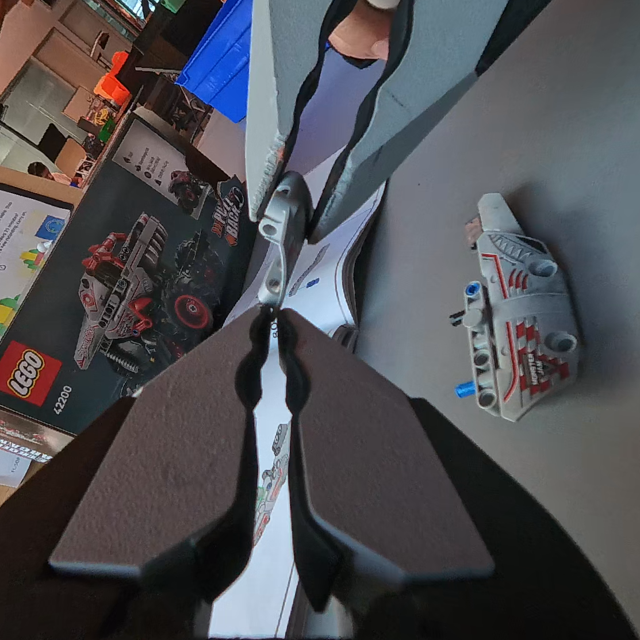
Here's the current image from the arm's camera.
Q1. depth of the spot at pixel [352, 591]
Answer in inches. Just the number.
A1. 2.7

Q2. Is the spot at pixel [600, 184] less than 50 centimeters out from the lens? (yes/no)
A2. Yes

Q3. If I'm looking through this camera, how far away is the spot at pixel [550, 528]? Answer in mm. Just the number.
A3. 71

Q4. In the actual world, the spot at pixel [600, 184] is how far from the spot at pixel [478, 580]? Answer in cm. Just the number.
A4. 17.9

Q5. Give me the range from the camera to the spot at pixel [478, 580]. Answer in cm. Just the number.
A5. 6.3

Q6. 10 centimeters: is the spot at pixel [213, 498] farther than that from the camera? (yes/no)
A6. No

